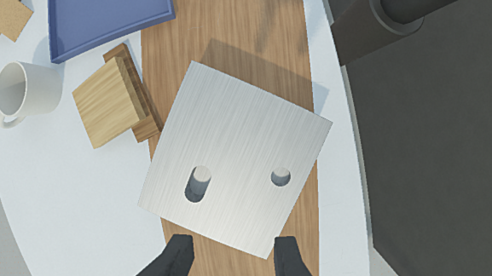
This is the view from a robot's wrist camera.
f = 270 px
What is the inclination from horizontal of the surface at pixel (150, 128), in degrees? 0 degrees
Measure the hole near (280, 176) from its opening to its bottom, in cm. 1.3 centimetres
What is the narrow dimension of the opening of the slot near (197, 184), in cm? 2.1 centimetres
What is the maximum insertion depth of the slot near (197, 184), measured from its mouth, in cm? 2.8 centimetres
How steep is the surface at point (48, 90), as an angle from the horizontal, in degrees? 89 degrees
